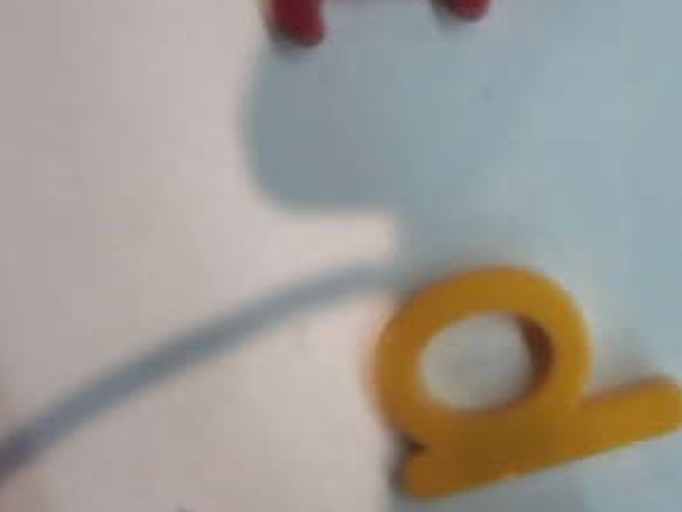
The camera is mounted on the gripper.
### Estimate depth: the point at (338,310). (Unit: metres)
Approx. 0.120 metres.

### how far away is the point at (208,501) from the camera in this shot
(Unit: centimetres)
Approx. 12.3 centimetres.

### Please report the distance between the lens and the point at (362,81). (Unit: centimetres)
Approx. 11.9 centimetres.

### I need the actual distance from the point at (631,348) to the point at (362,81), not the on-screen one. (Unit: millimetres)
Approx. 42 millimetres.

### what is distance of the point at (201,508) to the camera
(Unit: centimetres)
Approx. 12.3 centimetres.

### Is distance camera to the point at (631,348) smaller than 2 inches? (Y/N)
N.

